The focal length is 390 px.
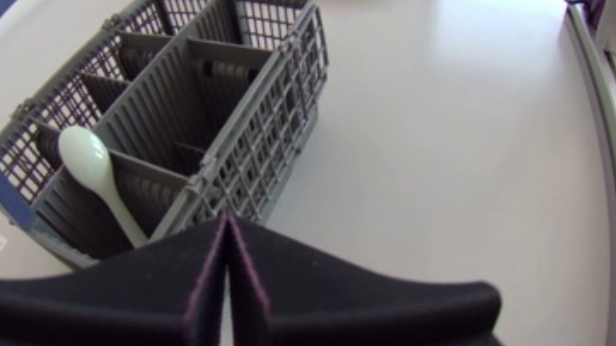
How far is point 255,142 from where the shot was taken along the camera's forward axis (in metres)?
0.20

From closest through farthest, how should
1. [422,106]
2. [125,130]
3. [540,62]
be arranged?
[125,130] → [422,106] → [540,62]

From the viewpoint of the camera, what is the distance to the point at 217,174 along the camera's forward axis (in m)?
0.17

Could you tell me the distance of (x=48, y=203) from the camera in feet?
0.52

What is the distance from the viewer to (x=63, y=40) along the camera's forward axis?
0.47 metres

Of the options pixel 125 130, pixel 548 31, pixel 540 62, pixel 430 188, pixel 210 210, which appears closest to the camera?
pixel 210 210

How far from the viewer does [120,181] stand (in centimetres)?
18.2

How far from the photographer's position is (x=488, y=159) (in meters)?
0.30

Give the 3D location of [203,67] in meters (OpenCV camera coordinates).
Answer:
(-0.068, -0.070, 0.243)

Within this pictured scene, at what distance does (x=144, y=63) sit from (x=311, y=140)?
0.15 meters

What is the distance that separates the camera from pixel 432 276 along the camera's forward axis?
25.3cm

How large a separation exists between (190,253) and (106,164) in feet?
0.44

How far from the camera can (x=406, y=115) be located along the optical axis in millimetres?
339

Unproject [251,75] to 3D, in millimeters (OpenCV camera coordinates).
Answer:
(-35, -62, 240)

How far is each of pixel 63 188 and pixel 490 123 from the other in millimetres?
336

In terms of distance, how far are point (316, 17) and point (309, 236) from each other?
0.15 m

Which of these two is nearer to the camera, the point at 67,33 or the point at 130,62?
the point at 130,62

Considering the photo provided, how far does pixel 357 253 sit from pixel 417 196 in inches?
2.56

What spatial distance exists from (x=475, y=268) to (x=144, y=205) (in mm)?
221

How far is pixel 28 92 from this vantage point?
399mm

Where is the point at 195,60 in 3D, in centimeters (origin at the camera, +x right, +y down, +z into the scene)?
(-7.4, -7.5, 24.1)

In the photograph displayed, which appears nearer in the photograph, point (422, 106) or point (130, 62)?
point (130, 62)

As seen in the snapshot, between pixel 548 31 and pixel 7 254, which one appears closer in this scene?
pixel 7 254
